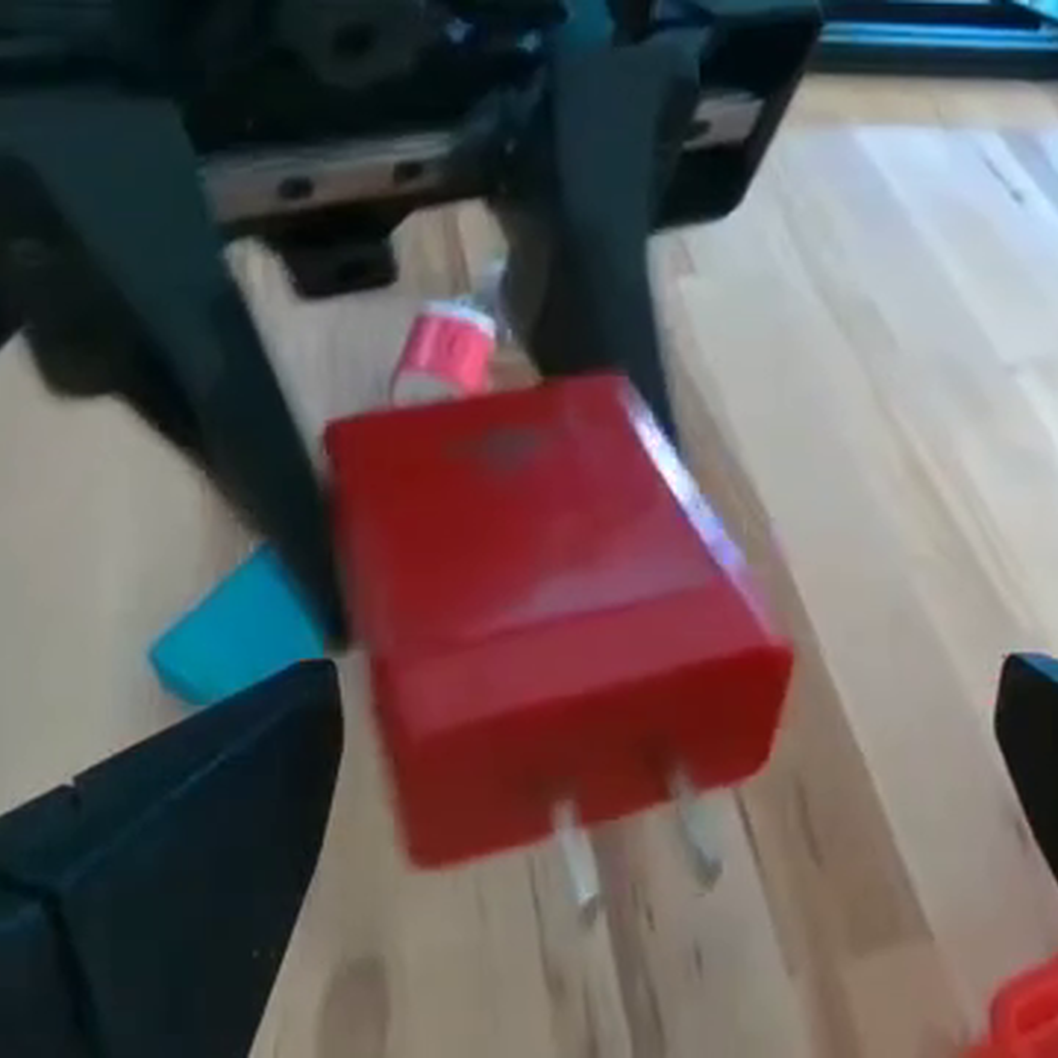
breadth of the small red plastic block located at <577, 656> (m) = 0.04
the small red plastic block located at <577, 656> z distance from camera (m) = 0.10
